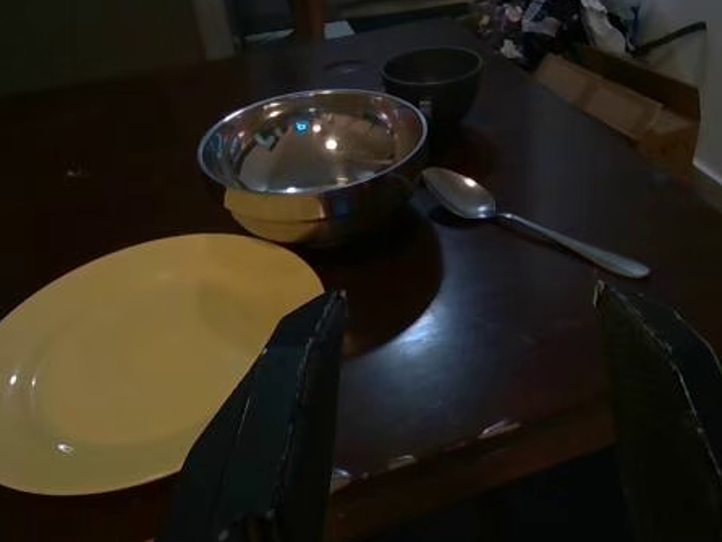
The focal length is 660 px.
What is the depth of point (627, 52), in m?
1.589
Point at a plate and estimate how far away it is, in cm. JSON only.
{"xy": [86, 395], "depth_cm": 36.3}
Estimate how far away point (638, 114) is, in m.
1.307
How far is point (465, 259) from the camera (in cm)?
44.9
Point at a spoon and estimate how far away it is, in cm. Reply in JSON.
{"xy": [465, 198], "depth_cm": 48.8}
